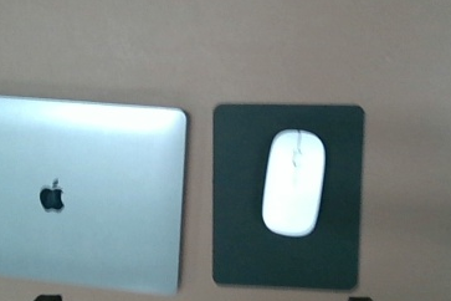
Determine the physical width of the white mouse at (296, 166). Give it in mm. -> 60
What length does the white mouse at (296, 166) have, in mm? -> 116
